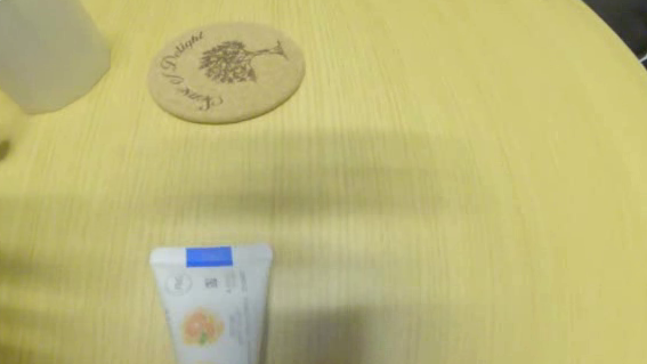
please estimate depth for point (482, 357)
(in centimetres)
15.0cm.
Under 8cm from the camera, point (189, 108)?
No.
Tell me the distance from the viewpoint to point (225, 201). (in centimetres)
17.3cm.
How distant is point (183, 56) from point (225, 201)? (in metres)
0.122m.
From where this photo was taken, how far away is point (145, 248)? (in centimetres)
15.7cm.
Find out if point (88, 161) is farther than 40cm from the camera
No.
